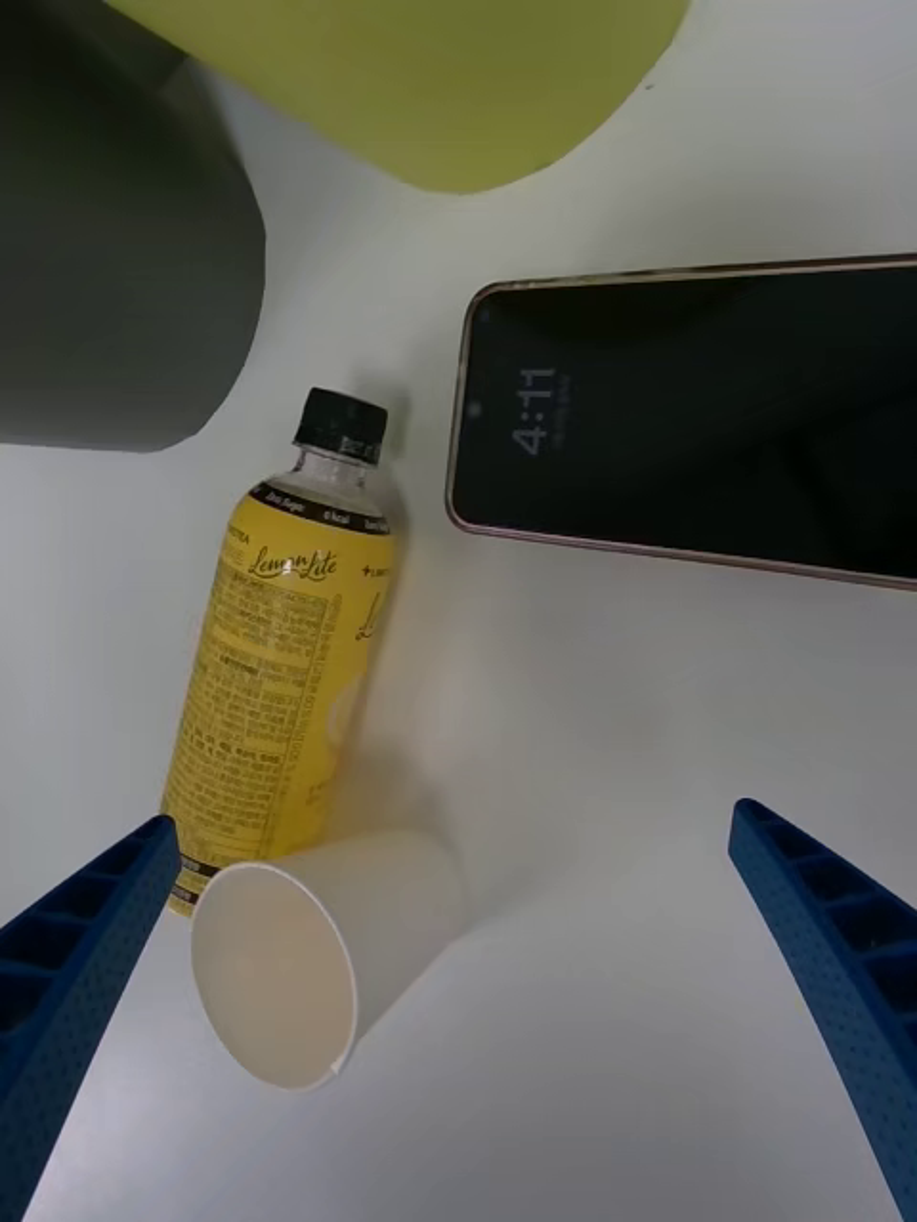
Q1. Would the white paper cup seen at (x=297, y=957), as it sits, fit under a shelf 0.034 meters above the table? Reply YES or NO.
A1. NO

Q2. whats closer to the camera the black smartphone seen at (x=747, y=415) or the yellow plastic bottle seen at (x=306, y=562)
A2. The black smartphone

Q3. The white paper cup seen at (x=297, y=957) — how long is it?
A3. 0.092 meters

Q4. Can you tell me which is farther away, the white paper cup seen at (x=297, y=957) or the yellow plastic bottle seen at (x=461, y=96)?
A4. The white paper cup

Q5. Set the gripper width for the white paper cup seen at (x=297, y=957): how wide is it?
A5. 0.060 meters

